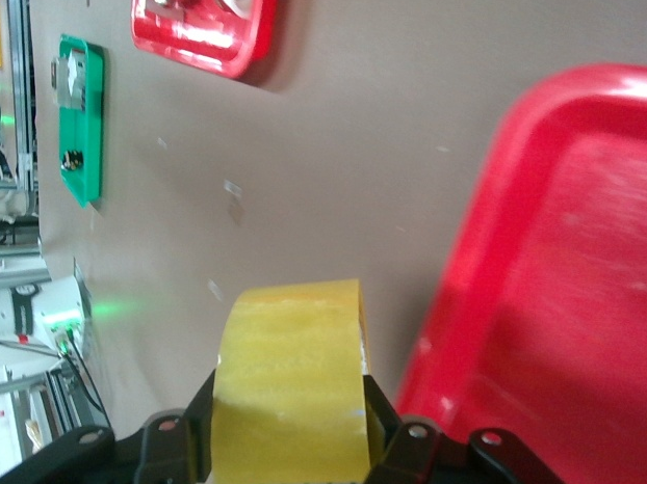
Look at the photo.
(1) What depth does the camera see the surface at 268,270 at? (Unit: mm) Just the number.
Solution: 401
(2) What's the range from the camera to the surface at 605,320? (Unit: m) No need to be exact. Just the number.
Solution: 0.19
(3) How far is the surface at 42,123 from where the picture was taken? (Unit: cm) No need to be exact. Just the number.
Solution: 132
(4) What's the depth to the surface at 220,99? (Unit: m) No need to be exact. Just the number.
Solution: 0.45
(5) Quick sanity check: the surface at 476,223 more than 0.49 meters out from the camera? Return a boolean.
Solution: False
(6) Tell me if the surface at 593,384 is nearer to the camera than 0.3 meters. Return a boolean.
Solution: True
